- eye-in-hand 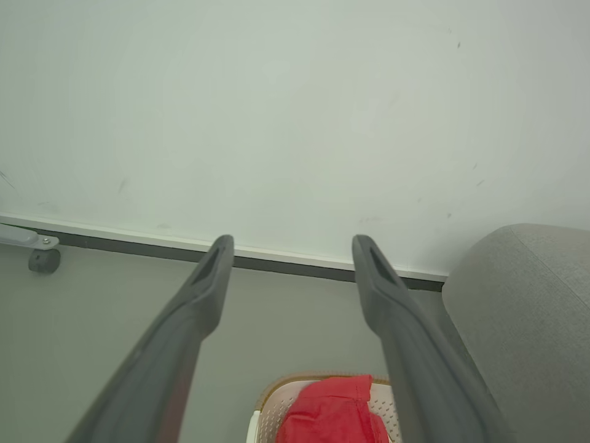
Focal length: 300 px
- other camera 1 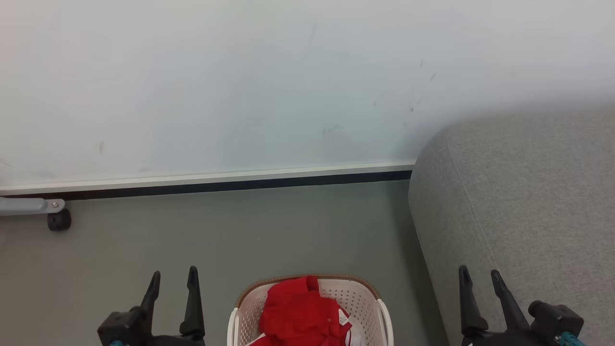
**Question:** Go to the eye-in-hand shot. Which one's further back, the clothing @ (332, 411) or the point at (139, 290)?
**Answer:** the point at (139, 290)

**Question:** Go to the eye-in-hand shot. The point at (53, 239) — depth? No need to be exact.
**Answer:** 25 inches

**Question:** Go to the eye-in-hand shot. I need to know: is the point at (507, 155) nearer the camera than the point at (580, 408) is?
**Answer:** no

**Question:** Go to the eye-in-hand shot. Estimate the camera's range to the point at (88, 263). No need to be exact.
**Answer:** 27 inches

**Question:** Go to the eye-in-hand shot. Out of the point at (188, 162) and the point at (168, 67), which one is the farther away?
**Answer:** the point at (188, 162)

